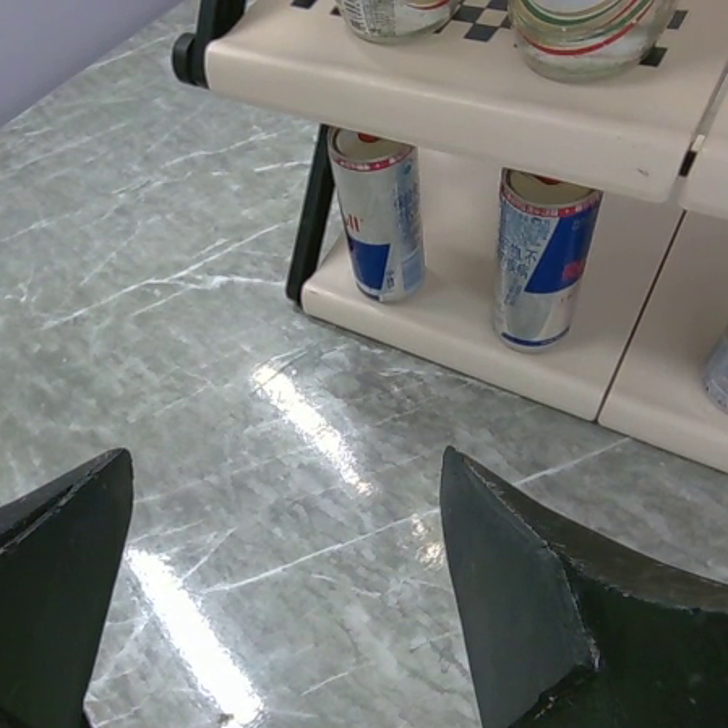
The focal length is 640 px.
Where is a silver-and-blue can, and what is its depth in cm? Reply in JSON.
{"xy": [547, 214], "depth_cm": 32.3}
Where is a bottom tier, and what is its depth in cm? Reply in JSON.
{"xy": [443, 325], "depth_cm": 45.4}
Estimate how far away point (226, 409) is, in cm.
49.2
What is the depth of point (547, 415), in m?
0.433
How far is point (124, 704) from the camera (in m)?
0.407
